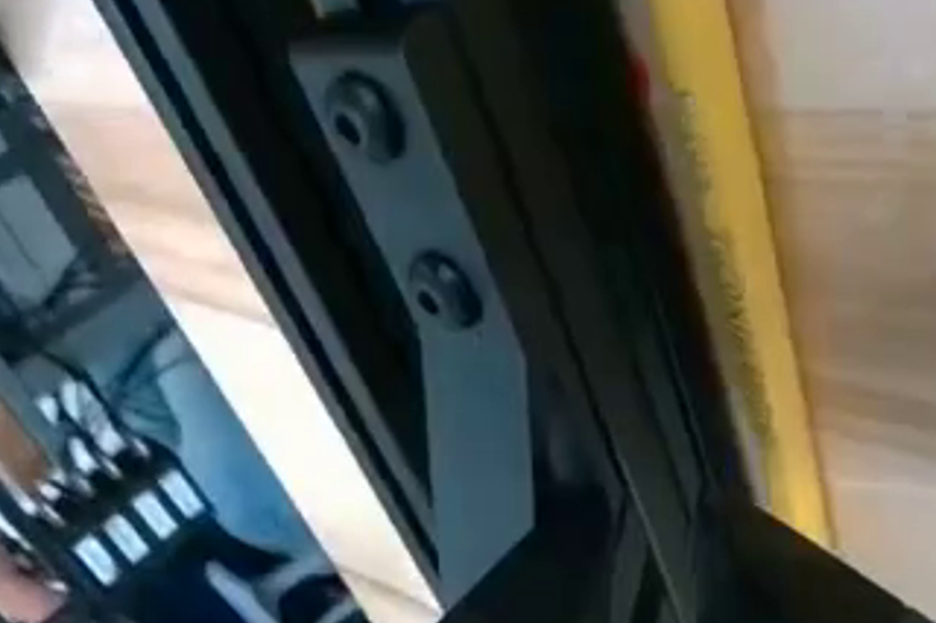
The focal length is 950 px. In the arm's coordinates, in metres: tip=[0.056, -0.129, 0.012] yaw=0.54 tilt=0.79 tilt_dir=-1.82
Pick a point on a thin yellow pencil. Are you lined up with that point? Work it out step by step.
Thin yellow pencil: pixel (709, 176)
Where the gripper would land, going straight down: (755, 387)
Gap right in the picture ≈ -0.012 m
Gap up in the picture ≈ 0.027 m
Picture right, in the arm's axes = (cos(yaw), sin(yaw)) = (cos(0.54), sin(0.54)) = (0.858, 0.514)
Picture up, in the arm's axes = (-sin(yaw), cos(yaw)) = (-0.514, 0.858)
Move = gap right × picture right + gap up × picture up = -0.012 × (0.858, 0.514) + 0.027 × (-0.514, 0.858) = (-0.024, 0.017) m
Target = tip + move = (0.056, -0.129) + (-0.024, 0.017) = (0.032, -0.112) m
Length of the move = √((-0.024)² + 0.017²) = 0.029 m
Lined up (within 0.02 m)? 0.029 ≥ 0.02, so no
